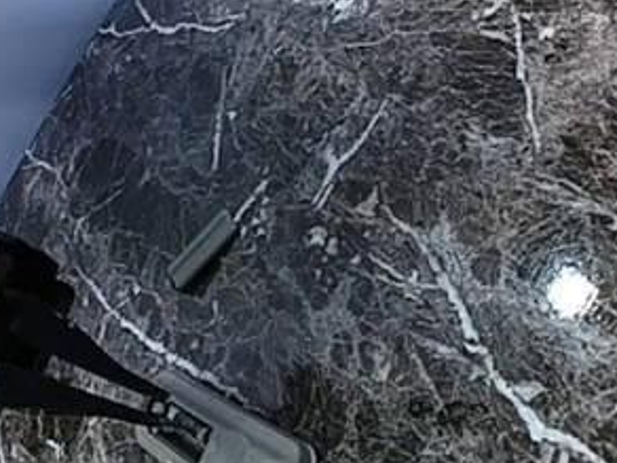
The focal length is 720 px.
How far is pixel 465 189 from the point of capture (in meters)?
0.334

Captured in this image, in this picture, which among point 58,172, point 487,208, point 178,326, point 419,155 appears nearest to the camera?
point 487,208

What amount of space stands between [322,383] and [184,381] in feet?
0.289

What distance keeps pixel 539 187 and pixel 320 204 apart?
0.441 feet

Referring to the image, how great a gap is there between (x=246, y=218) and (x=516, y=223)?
0.612 ft

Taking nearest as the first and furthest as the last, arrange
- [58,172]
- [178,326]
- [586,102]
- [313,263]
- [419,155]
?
[586,102] < [419,155] < [313,263] < [178,326] < [58,172]

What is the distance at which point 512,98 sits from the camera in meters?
0.332

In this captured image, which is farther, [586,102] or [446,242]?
[446,242]

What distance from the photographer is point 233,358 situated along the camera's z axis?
40.3 cm

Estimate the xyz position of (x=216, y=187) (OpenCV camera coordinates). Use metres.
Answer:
(-0.061, -0.030, 0.479)

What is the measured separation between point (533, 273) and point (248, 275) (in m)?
0.181

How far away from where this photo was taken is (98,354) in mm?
318

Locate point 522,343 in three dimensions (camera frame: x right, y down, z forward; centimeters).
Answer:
(8.7, 4.6, 28.4)

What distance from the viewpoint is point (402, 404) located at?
0.314 m

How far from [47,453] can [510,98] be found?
40.8cm

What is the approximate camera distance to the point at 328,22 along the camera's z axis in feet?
1.494

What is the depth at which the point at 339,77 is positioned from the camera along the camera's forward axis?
1.406ft

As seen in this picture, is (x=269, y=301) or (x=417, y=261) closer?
(x=417, y=261)

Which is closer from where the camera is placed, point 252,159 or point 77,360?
point 77,360

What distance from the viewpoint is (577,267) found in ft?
0.914

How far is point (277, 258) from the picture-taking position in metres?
0.409

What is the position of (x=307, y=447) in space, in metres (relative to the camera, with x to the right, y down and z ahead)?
(0.001, 0.101, 0.331)

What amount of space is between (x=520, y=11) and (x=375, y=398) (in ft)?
0.660
